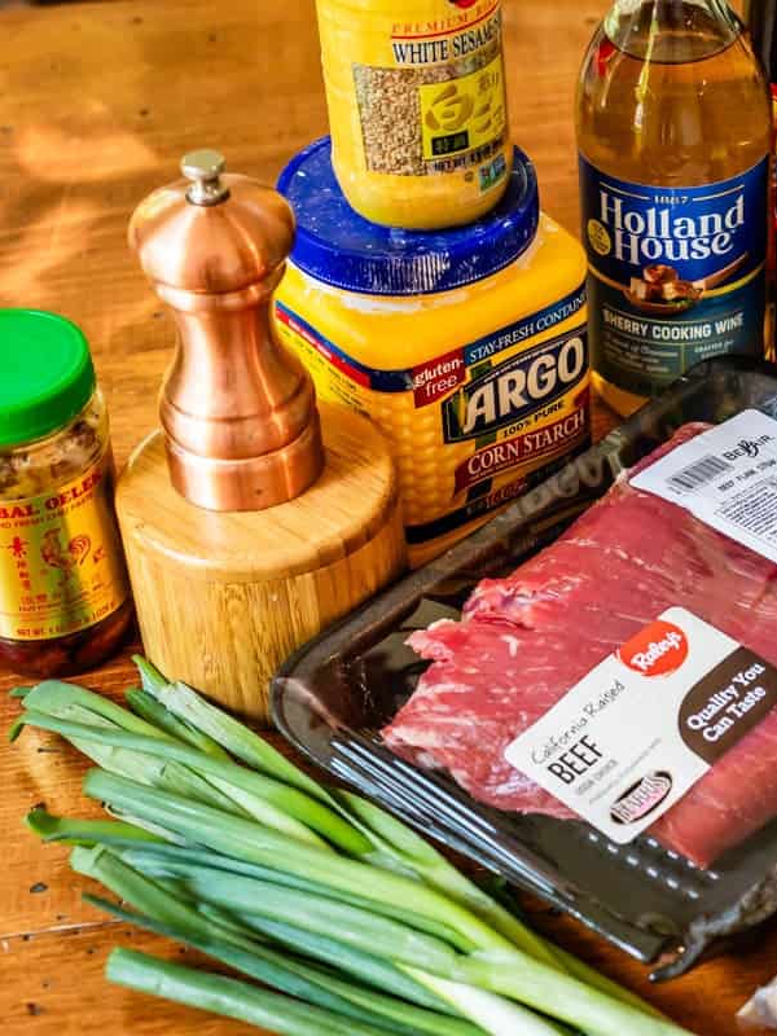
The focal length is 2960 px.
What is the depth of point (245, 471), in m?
0.746
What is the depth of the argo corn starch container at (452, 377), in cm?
78.3
